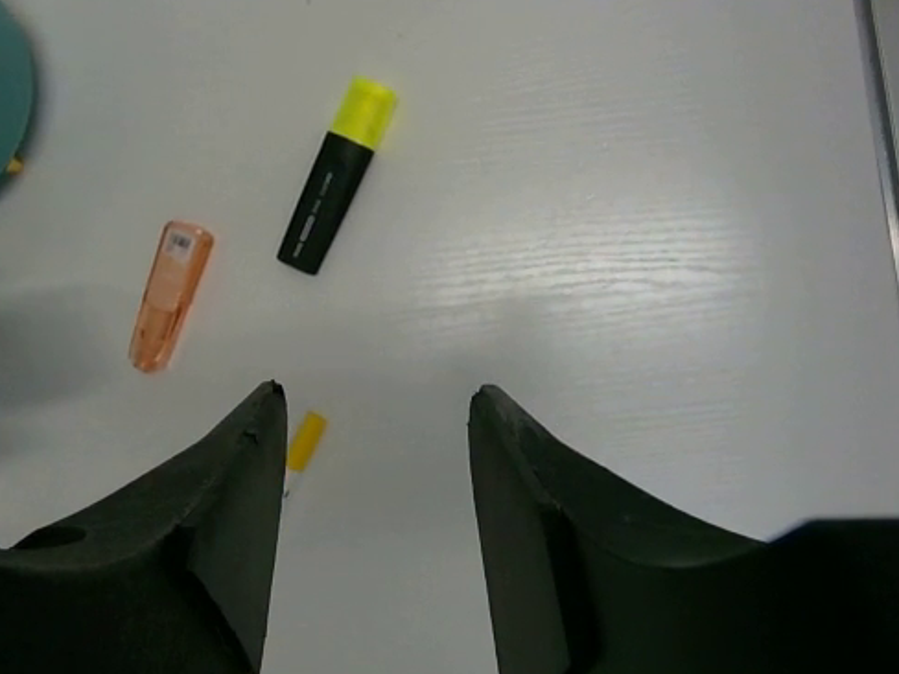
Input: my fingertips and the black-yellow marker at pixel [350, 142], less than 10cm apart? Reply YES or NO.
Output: NO
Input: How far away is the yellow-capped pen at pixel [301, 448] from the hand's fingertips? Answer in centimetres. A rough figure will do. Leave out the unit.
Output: 25
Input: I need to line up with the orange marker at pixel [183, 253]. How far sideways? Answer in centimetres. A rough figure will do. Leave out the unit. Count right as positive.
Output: -11
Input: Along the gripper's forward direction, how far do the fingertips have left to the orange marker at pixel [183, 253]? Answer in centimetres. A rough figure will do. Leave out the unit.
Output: 19
